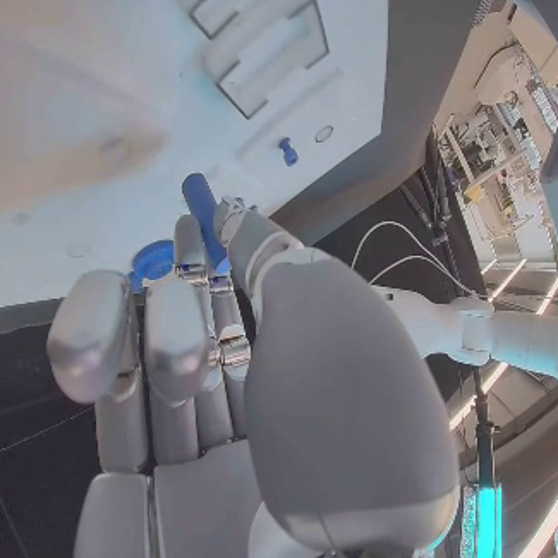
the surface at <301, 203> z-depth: 40 cm
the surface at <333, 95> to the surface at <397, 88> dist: 10 cm
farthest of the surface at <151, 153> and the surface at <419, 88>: the surface at <419, 88>
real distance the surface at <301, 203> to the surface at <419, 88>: 24 cm
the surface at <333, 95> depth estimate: 19 cm
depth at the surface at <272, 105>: 17 cm
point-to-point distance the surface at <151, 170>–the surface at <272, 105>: 10 cm
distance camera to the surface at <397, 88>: 22 cm
